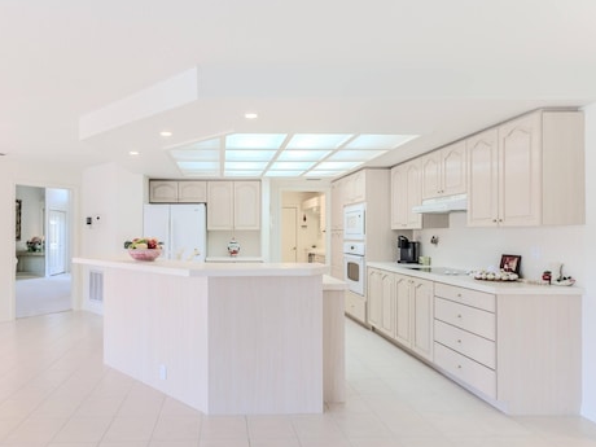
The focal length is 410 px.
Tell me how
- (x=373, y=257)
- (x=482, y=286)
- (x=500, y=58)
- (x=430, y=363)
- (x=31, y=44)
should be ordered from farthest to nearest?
(x=373, y=257) → (x=430, y=363) → (x=482, y=286) → (x=500, y=58) → (x=31, y=44)

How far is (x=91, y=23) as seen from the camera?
7.06 feet

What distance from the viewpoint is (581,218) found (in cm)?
323

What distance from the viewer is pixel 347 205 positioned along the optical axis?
6.32 meters

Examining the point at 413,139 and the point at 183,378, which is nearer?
the point at 183,378

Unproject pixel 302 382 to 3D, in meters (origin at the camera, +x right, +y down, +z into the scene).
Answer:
(0.03, 1.18, 3.04)

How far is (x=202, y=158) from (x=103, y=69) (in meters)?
2.24

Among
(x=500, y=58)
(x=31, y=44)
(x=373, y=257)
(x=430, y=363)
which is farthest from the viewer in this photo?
(x=373, y=257)

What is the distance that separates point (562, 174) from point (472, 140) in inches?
35.5

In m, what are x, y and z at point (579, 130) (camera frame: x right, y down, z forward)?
(2.03, -0.67, 3.28)

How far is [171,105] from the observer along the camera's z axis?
292 cm

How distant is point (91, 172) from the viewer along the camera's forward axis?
20.9 feet

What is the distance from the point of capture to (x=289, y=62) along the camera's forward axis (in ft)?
9.04

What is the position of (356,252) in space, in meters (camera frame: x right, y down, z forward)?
(0.80, 0.41, 5.88)

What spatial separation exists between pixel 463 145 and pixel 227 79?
245 cm

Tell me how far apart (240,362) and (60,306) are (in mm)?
5406

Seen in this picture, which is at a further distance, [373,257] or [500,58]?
[373,257]

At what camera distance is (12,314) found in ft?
18.5

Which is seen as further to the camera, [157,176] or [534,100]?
[157,176]

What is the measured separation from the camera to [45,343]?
4537 mm

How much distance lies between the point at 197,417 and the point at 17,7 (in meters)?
2.70

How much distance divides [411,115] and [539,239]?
155 centimetres

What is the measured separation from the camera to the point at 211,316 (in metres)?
2.94
